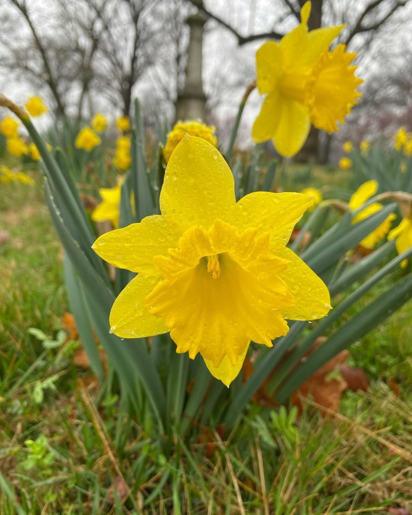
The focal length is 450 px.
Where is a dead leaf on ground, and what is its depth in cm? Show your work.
Pixel: (323, 385)
Endpoints: (298, 411), (348, 351)
Apparent size = sqrt((348 - 298)^2 + (411 - 351)^2) = 78 px
Actual size ≈ 5.7 cm
Distance = focal length * actual size / apparent size = 450 * 5.7 / 78 = 32.9 cm
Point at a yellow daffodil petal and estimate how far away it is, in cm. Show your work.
Pixel: (197, 185)
Endpoints: (197, 137), (197, 224)
Apparent size = 224 - 137 = 87 px
Actual size ≈ 3.8 cm
Distance = focal length * actual size / apparent size = 450 * 3.8 / 87 = 19.7 cm
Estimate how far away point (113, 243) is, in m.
0.191
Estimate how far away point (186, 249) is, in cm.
19.4
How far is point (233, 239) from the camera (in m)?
0.196
